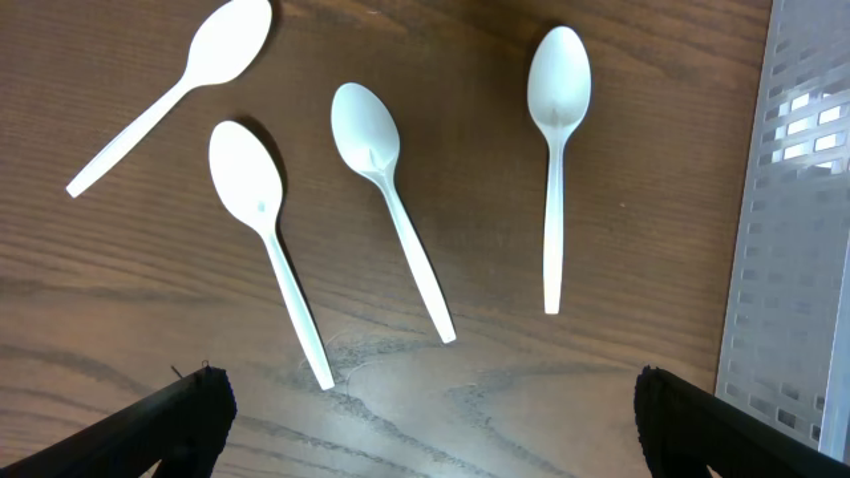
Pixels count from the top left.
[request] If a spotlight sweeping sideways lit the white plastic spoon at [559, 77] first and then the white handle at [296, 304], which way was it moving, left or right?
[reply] left
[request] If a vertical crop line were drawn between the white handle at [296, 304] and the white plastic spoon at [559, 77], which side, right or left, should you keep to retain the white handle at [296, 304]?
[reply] left
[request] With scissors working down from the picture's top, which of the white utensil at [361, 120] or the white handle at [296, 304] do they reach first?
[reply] the white utensil
